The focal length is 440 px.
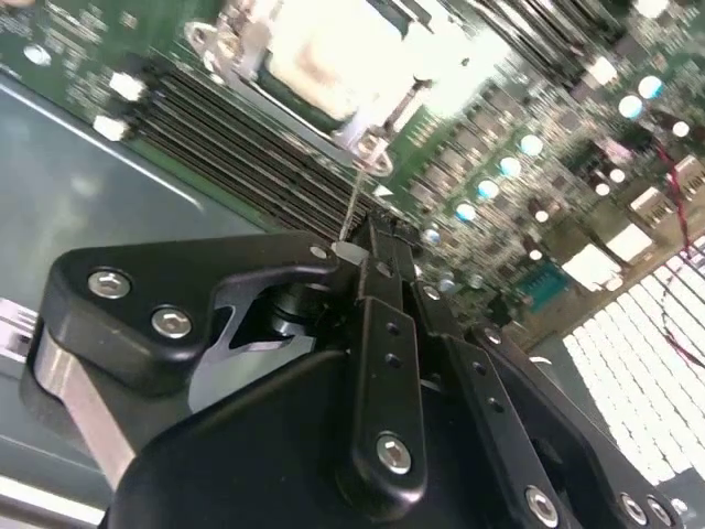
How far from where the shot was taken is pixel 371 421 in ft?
0.215

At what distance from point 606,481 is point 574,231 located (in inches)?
5.95

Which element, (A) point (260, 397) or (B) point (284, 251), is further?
(B) point (284, 251)

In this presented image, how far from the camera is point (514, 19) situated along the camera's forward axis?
16.9cm

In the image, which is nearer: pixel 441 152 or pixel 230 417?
pixel 230 417

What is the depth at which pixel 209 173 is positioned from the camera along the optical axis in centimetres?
20.7

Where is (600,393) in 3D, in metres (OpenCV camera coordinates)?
(0.106, 0.055, 0.182)

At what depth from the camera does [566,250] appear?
0.205m

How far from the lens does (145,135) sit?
0.641 feet

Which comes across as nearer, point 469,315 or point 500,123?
point 500,123

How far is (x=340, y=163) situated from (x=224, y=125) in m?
0.055

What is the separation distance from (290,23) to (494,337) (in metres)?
0.136

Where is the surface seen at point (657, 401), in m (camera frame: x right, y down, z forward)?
(0.115, 0.052, 0.162)

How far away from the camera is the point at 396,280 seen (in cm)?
12.0

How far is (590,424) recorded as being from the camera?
9.6 centimetres

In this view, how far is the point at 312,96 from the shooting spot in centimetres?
18.0

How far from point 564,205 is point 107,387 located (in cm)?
21.0

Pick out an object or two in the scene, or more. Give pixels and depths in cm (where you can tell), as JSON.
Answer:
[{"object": "cpu cover", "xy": [245, 39], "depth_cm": 17.0}, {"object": "thin wire locking lever", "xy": [355, 187]}]
